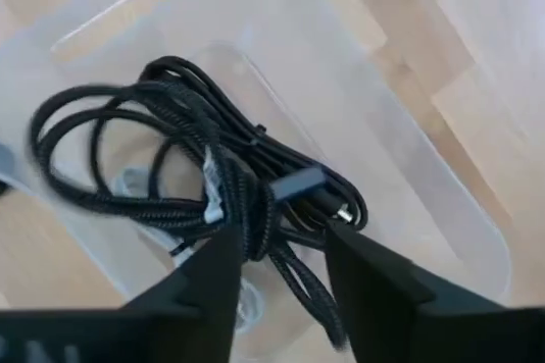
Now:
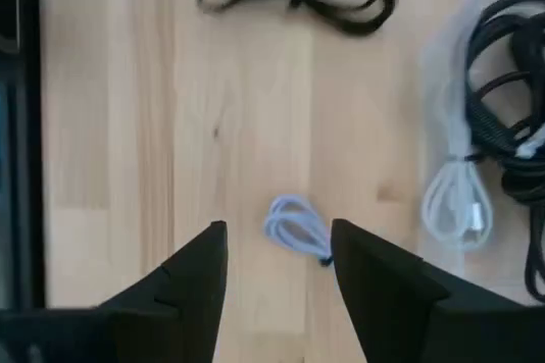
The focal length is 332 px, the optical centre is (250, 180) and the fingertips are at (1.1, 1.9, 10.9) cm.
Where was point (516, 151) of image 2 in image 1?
[204, 219]
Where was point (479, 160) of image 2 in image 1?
[191, 245]
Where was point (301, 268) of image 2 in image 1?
out of view
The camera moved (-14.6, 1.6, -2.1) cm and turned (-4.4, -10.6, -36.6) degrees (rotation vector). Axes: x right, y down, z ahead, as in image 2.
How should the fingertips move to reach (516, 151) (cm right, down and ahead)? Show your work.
Same point in image 1: (204, 219)
Lens distortion: small
Corrected for the turn = (204, 219) rotated by (4.4, 10.6, 36.6) degrees = (256, 179)
Shift in x = 256 − 516 = -260 px
Pixels from centre = 256 − 250 = 6 px
Depth = (focal length × move right − pixels from centre × move ahead) ÷ shift = (332 × (-14.6) − 6 × (-2.1)) ÷ (-260) = (-4847.2 − (-12.6)) ÷ (-260) = -4834.6 ÷ (-260) = 18.6 cm
Right of the camera ≈ 15.1 cm
Down from the camera ≈ -1.6 cm
From the fingertips = (right, down, depth) − fingertips = (15.1, -1.6, 18.6) − (1.1, 1.9, 10.9) = (14.0, -3.5, 7.7) cm
Between the fingers? no
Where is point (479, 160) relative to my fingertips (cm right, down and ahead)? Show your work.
Same point in image 1: (191, 245)
Lens distortion: small
Corrected for the turn = (191, 245) rotated by (4.4, 10.6, 36.6) degrees = (231, 192)
Shift in x = 231 − 479 = -248 px
Pixels from centre = 231 − 250 = -19 px
Depth = (focal length × move right − pixels from centre × move ahead) ÷ shift = (332 × (-14.6) − (-19) × (-2.1)) ÷ (-248) = (-4847.2 − 39.9) ÷ (-248) = -4887.1 ÷ (-248) = 19.7 cm
Right of the camera = (x − centre x) × depth ÷ focal length = (479 − 250) × 19.7 ÷ 332 = 13.6 cm
Down from the camera = (y − centre y) × depth ÷ focal length = (160 − 180) × 19.7 ÷ 332 = -1.2 cm
From the fingertips = (right, down, depth) − fingertips = (13.6, -1.2, 19.7) − (1.1, 1.9, 10.9) = (12.5, -3.1, 8.8) cm
Between the fingers? no
